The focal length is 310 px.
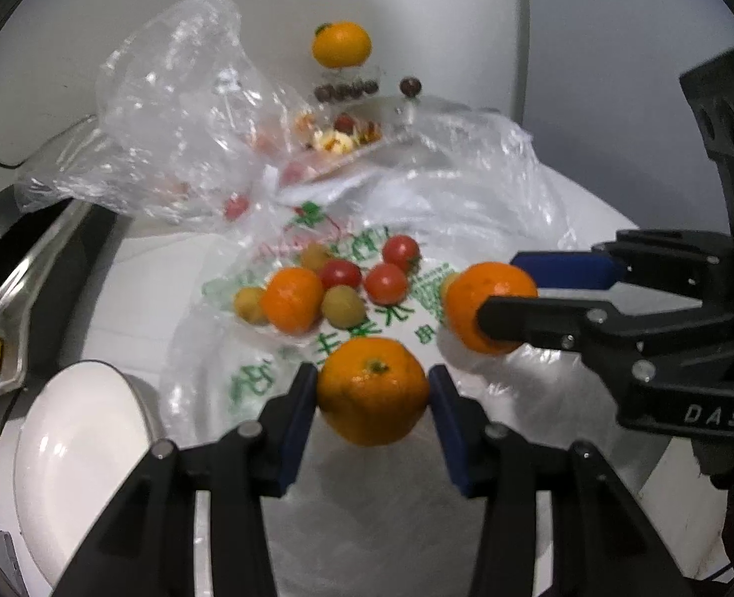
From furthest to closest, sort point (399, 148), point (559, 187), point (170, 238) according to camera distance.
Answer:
1. point (559, 187)
2. point (170, 238)
3. point (399, 148)

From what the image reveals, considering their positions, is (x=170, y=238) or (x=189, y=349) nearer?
(x=189, y=349)

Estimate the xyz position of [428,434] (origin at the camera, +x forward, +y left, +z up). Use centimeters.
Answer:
(14.4, -3.2, -7.0)

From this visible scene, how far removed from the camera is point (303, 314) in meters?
0.17

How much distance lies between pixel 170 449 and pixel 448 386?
9.3cm

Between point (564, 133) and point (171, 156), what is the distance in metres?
0.62

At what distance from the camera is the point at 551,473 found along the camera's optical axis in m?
0.06

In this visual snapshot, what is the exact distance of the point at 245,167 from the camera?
0.27m

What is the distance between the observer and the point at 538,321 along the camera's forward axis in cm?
9.7

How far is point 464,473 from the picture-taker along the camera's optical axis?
0.07m

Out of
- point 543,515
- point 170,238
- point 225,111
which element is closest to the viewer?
point 543,515

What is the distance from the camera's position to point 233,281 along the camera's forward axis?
0.21 m

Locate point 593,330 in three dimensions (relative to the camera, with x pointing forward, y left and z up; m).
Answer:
(0.075, -0.070, -0.010)

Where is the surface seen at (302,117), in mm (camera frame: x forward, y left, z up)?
(371, 92, 255)

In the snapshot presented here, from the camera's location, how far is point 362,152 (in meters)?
0.22

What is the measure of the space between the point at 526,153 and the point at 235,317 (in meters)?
0.24

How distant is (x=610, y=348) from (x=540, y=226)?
6.12 inches

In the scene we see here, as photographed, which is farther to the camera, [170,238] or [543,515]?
[170,238]

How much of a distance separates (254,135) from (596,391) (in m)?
0.36

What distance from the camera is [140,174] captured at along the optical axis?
0.26 m

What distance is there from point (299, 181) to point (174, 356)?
16.0 cm

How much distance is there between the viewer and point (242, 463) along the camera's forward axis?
0.205 feet

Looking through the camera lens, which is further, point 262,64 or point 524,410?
point 262,64
